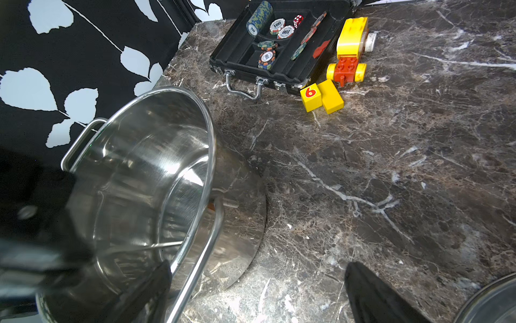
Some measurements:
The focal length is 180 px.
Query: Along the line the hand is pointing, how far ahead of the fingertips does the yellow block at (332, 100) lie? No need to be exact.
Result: 27 centimeters.
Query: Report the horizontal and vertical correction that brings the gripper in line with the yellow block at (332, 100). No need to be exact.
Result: 13 centimeters to the right, then 4 centimeters up.
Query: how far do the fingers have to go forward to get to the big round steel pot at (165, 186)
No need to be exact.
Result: 24 centimeters.
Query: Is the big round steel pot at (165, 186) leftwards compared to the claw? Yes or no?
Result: Yes.
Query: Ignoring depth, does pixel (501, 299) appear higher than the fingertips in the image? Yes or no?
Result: No.
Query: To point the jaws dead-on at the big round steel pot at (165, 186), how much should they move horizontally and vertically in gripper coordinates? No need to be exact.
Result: 18 centimeters to the left, then 10 centimeters down.
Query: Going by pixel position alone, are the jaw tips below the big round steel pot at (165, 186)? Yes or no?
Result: Yes.
